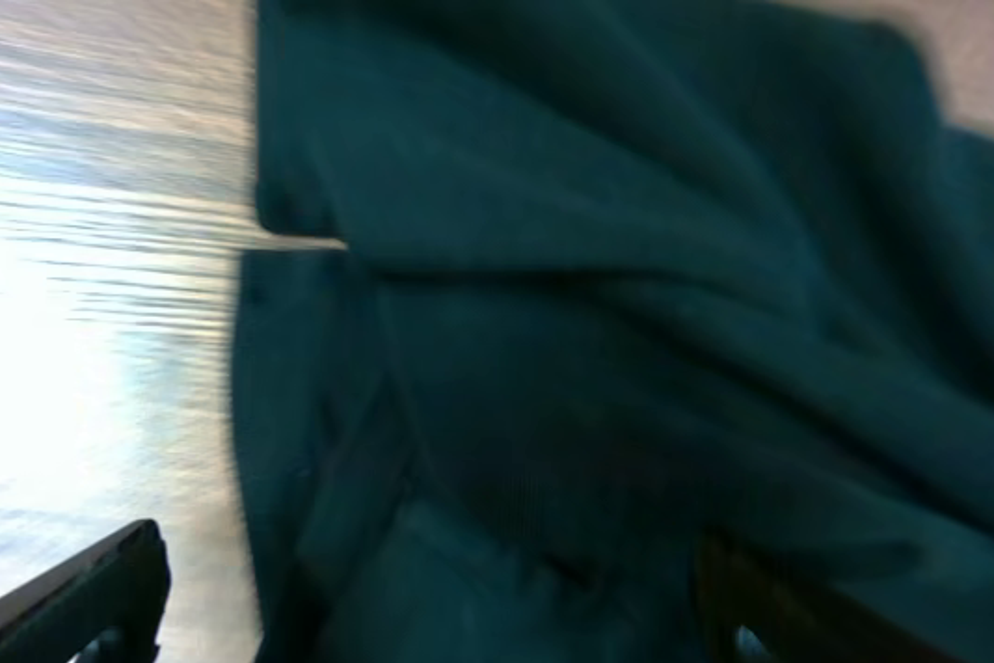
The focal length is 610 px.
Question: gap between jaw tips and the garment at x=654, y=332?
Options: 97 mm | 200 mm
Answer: 97 mm

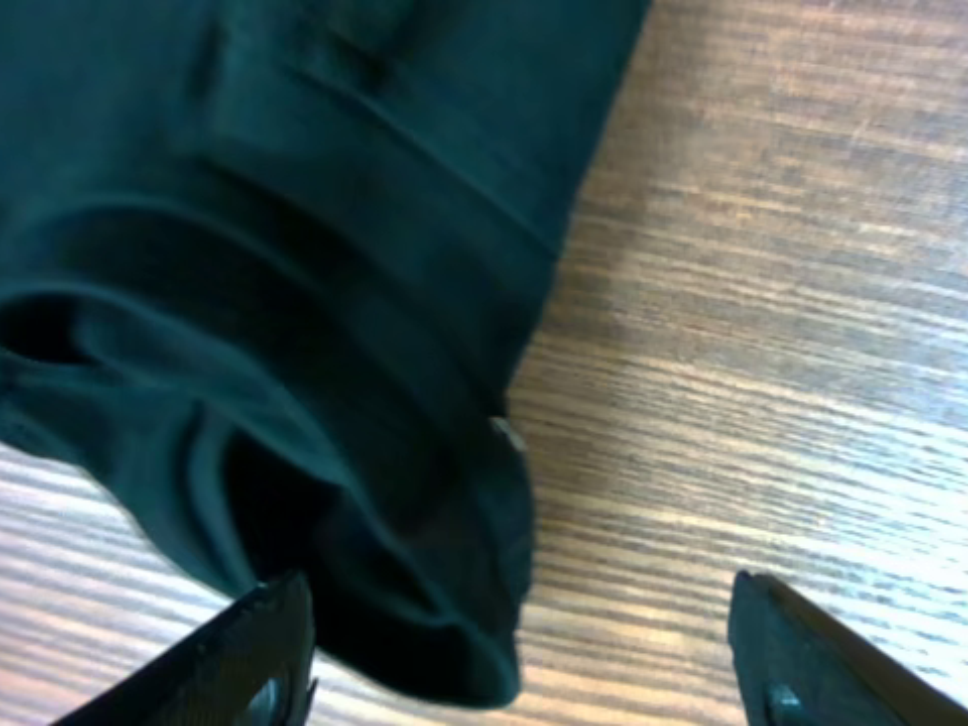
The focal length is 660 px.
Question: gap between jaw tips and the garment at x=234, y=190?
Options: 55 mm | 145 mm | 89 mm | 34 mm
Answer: 89 mm

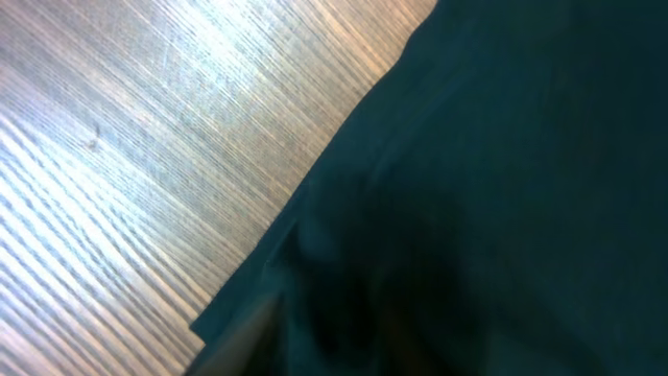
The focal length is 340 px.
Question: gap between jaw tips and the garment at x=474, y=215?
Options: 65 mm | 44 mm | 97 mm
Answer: 97 mm

